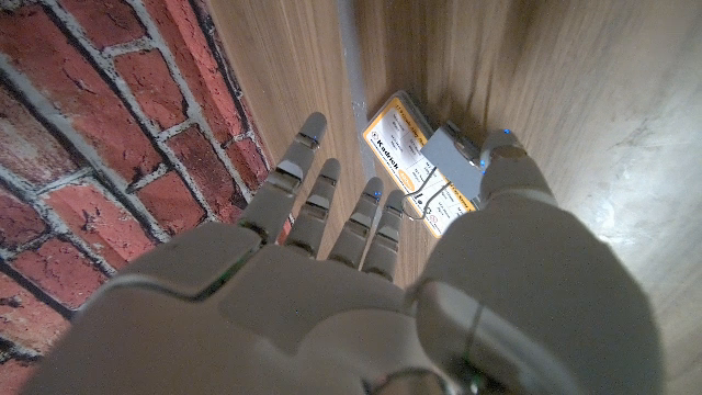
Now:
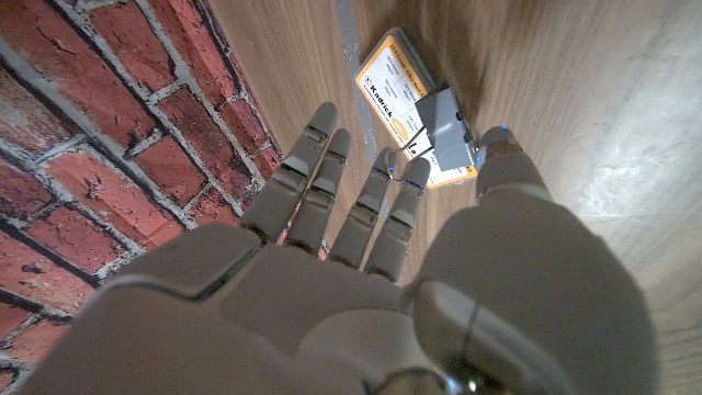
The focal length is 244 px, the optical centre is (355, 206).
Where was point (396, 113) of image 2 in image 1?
[402, 165]
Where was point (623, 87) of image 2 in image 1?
[613, 166]
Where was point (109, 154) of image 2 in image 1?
[112, 187]
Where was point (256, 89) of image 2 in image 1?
[263, 129]
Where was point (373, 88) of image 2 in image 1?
[380, 142]
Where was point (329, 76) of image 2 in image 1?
[336, 127]
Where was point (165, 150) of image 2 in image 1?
[168, 185]
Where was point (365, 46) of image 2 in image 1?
[373, 107]
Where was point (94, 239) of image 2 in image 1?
[83, 273]
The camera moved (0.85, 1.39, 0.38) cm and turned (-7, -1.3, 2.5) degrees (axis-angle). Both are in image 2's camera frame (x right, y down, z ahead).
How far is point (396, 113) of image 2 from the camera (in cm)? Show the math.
Same point in image 1: (402, 165)
Lens distortion: small, but non-square pixels can throw off triangulation
Estimated depth: about 21.7 cm
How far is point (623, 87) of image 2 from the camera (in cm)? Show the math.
Same point in image 1: (613, 166)
Lens distortion: small, but non-square pixels can throw off triangulation
Estimated depth: about 13.0 cm
